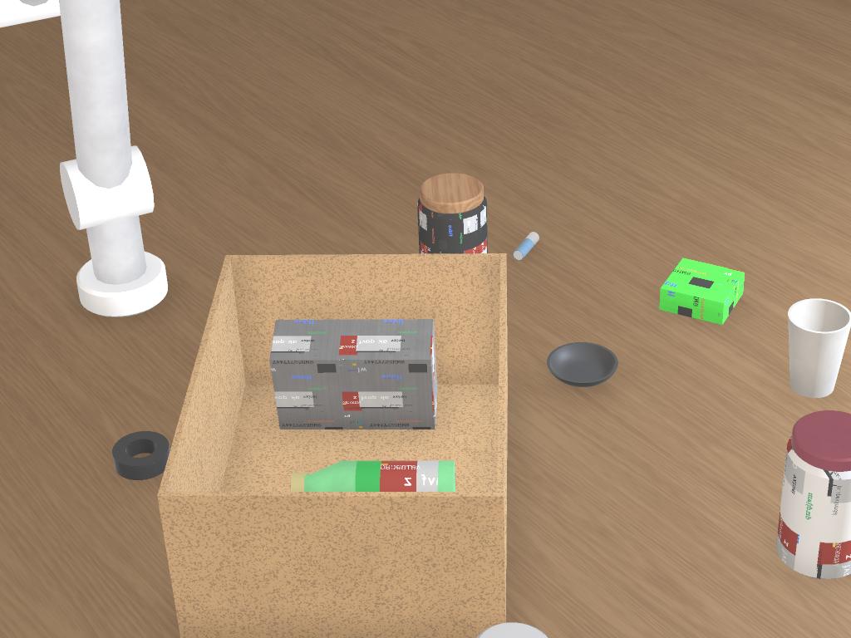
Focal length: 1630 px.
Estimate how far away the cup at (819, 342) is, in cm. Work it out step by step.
Real span ≈ 10.7 cm
Opposite edges: (819, 299), (819, 397)
Span in the image = 397 - 299 = 98 px
Distance from the camera = focal length · real span / span in the image = 1630 · 10.7 / 98 = 178.0 cm
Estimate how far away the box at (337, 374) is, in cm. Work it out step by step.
Real span ≈ 17.1 cm
Opposite edges: (272, 374), (435, 374)
Span in the image = 435 - 272 = 163 px
Distance from the camera = focal length · real span / span in the image = 1630 · 17.1 / 163 = 171.0 cm
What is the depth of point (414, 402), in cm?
172.7
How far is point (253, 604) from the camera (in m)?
1.482
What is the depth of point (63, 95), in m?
2.487
